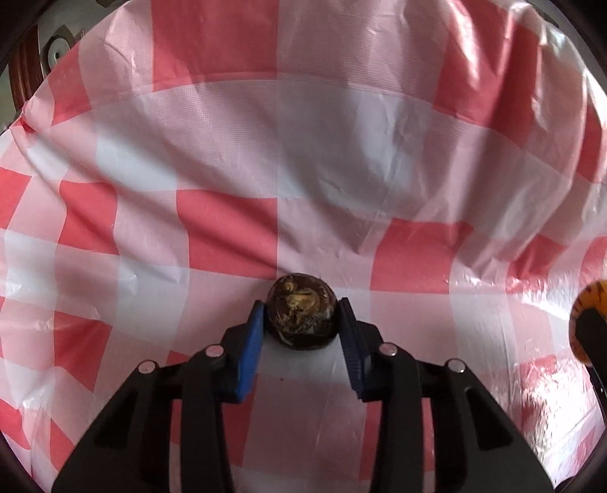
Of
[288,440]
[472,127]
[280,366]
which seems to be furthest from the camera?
[280,366]

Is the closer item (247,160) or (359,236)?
(247,160)

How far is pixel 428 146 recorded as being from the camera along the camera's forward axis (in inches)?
3.05

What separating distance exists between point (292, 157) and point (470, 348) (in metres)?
0.146

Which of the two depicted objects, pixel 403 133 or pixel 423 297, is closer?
pixel 403 133

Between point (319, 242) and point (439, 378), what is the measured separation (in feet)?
0.291

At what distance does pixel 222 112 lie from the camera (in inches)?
3.08

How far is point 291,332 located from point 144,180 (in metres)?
0.113

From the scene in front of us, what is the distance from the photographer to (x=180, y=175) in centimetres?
10.1

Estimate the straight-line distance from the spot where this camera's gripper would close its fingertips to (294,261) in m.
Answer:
0.029

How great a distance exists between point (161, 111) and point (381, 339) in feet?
0.440

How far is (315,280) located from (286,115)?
7.9cm

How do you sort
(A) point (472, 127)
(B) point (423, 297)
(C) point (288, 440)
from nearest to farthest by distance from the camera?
1. (A) point (472, 127)
2. (C) point (288, 440)
3. (B) point (423, 297)

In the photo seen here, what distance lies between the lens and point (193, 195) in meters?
0.109

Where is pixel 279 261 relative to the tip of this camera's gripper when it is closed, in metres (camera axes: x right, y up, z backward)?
(-0.013, 0.028, -0.003)

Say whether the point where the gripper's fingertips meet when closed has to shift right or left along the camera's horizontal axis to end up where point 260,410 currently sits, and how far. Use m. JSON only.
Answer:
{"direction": "left", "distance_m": 0.021}

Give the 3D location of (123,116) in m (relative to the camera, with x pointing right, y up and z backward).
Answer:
(-0.088, 0.066, -0.074)

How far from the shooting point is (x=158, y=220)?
120mm

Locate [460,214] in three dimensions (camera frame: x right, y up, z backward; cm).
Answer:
(8.3, 1.9, -10.1)

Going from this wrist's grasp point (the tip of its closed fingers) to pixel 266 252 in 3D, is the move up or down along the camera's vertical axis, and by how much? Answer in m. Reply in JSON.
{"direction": "up", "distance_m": 0.033}

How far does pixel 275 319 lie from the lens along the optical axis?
0.109 m

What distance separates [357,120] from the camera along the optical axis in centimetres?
7.6

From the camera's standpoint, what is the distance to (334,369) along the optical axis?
0.354 feet

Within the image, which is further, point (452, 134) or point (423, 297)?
point (423, 297)

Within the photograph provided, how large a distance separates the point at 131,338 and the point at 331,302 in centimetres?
13.1

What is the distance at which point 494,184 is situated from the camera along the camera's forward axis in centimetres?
7.9

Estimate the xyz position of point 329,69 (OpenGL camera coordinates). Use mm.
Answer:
(9, 61, -62)
